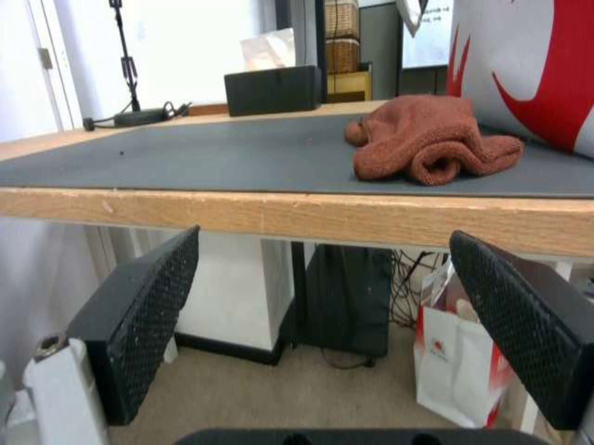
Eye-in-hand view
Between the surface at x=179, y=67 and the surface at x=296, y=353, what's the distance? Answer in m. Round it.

0.89 meters.

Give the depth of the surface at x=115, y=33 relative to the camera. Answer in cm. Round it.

100 centimeters.

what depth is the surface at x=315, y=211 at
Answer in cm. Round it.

23 centimeters.

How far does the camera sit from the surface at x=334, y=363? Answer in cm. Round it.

113 centimeters.

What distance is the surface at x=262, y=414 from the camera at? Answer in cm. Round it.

102 centimeters.

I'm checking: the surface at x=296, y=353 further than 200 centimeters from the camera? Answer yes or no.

No.

